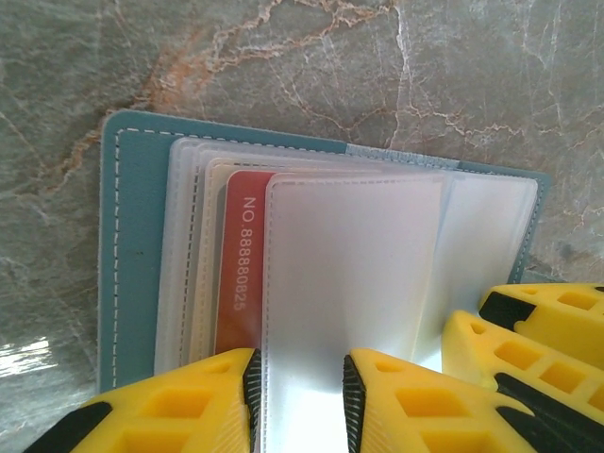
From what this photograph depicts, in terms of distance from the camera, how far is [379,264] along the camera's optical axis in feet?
0.35

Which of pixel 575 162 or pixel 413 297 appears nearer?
pixel 413 297

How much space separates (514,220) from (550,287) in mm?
29

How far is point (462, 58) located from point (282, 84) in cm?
6.2

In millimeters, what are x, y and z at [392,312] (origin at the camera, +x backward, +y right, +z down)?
(-116, 30, 27)

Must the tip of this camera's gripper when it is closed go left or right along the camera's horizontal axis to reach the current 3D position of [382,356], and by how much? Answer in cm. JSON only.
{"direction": "right", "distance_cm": 1.8}

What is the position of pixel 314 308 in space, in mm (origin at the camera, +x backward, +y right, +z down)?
(-99, 5, 22)

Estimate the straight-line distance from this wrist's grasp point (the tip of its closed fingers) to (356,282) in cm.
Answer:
2.7

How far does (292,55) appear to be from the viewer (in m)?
0.09

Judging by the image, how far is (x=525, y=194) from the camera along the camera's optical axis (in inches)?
5.85

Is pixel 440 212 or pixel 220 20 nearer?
pixel 220 20

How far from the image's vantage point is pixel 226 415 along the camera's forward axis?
6.2cm

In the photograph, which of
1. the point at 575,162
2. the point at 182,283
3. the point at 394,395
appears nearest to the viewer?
the point at 394,395

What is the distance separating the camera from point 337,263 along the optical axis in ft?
0.32

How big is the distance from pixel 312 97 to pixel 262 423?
9.0 centimetres

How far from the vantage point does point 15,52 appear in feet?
0.21

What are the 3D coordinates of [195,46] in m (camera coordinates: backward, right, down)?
(-0.079, -0.022, -0.039)

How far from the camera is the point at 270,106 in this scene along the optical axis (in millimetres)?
90

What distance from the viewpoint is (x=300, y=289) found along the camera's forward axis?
0.10m

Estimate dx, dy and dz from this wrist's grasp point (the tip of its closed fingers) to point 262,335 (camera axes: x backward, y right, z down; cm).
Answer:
(-0.1, -1.0, -0.7)

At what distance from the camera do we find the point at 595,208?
0.18 meters

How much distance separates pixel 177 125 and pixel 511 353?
4.47 inches

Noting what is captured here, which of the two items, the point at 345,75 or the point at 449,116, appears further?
the point at 449,116

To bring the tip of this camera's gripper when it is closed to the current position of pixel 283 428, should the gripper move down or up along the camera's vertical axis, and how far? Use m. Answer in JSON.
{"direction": "down", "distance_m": 0.024}

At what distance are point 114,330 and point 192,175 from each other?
1.68 inches

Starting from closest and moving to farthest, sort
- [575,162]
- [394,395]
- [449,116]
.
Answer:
[394,395] → [449,116] → [575,162]

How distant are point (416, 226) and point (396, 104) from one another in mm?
37
